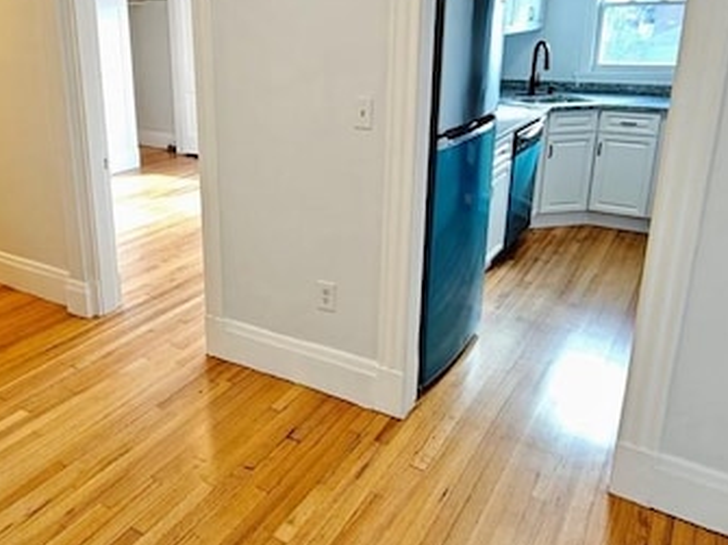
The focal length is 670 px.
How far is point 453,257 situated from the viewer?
3091mm

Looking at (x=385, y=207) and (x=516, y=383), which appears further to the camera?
(x=516, y=383)

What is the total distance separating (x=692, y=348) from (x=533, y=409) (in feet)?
2.78

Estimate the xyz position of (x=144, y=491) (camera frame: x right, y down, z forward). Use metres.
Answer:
(-0.79, 0.78, 2.38)

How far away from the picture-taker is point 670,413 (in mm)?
2412

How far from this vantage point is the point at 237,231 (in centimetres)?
299

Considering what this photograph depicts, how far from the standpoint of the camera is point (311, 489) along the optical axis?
8.10ft

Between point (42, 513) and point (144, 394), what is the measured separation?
77 centimetres

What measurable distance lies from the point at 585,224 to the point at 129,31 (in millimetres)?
4986

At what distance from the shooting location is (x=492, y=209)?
4.24 metres

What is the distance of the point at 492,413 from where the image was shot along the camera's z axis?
299 cm

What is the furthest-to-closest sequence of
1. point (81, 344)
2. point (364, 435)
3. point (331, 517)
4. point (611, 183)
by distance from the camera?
point (611, 183) > point (81, 344) > point (364, 435) > point (331, 517)

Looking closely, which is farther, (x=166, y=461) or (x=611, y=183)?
(x=611, y=183)

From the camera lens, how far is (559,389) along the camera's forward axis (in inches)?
126

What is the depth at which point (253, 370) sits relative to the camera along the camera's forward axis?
3183 millimetres

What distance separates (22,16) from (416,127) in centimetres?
215

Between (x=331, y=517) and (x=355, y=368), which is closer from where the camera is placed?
(x=331, y=517)

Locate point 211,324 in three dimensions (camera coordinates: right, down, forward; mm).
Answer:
(-744, 250, 3222)

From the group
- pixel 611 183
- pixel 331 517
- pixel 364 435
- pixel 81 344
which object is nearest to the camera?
pixel 331 517

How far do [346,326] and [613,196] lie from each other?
3.01 meters

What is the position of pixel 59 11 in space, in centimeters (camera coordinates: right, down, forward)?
(-147, -127, 299)

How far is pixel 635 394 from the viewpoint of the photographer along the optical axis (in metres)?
2.43

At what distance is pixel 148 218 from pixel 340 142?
3.24m
